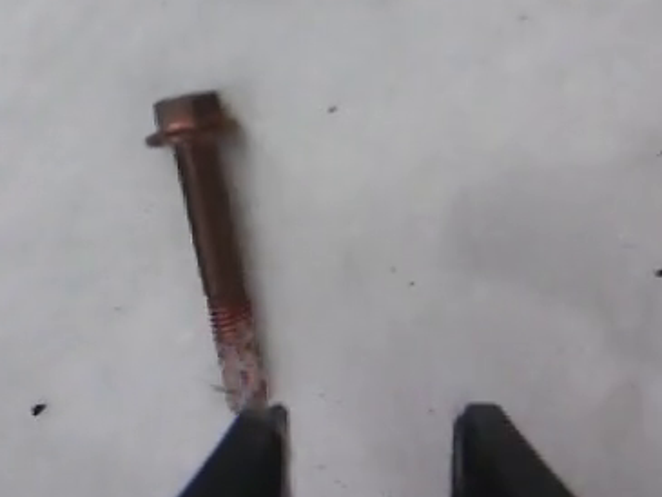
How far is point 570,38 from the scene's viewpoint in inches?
7.35

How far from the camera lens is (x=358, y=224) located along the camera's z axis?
0.20 metres

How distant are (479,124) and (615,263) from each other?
4.3cm

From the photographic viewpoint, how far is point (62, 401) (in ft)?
0.73

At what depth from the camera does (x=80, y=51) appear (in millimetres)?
204

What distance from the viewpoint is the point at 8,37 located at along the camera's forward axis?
8.10 inches

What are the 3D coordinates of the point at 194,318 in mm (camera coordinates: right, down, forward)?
(-32, 16, 214)

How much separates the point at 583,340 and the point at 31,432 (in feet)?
0.45

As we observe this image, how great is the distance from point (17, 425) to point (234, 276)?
0.239 ft

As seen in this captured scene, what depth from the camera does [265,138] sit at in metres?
0.20

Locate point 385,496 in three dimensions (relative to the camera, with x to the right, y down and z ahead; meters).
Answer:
(0.013, 0.059, 0.217)

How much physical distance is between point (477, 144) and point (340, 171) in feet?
0.10

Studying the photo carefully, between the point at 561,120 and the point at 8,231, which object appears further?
the point at 8,231

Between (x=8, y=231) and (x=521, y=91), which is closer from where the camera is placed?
(x=521, y=91)

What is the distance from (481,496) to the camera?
0.10 metres

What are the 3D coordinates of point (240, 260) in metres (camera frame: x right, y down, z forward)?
(-0.020, 0.003, 0.203)

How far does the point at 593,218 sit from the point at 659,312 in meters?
0.03

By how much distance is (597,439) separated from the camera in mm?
205

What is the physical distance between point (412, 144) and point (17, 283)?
0.10 metres

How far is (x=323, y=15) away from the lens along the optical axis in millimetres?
194
